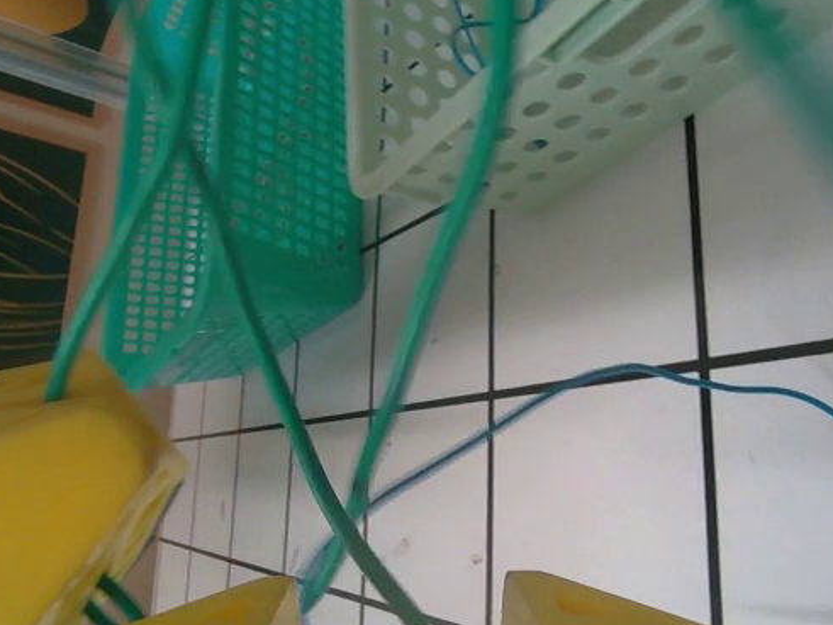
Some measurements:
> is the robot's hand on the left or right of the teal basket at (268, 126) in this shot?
Right.
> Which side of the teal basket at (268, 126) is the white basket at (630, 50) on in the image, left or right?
Right.
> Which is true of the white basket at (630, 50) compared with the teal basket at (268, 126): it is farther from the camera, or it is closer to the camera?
Closer.
